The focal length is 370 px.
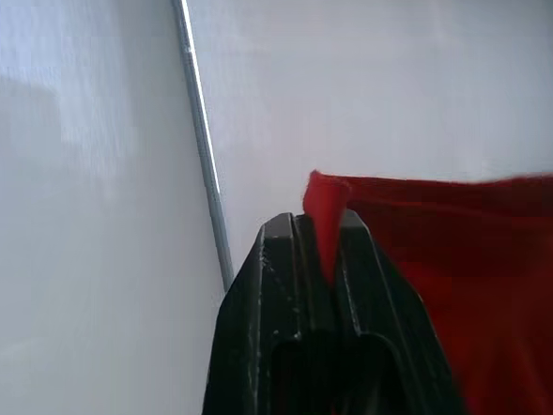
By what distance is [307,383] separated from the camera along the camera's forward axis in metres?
0.062

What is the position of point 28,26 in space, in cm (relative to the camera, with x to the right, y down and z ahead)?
(-29.7, -21.6, 42.9)

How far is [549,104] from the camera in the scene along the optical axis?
80.0 cm

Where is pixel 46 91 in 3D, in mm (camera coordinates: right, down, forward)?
(-281, -142, 441)

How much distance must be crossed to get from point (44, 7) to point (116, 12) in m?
0.089

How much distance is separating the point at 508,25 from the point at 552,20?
10.7 centimetres

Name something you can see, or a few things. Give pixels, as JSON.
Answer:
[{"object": "t-shirt", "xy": [459, 259]}]

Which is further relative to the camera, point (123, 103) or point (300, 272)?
point (123, 103)

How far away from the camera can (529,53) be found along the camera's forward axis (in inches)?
31.32

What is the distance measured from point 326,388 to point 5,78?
506 mm

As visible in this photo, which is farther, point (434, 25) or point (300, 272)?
point (434, 25)

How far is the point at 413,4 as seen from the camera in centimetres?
73.6

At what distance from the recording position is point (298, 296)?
0.063m

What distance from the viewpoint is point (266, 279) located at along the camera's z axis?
0.066 meters

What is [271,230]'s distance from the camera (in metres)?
0.076

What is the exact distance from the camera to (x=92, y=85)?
0.475 meters

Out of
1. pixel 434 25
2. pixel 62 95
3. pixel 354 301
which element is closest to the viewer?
pixel 354 301
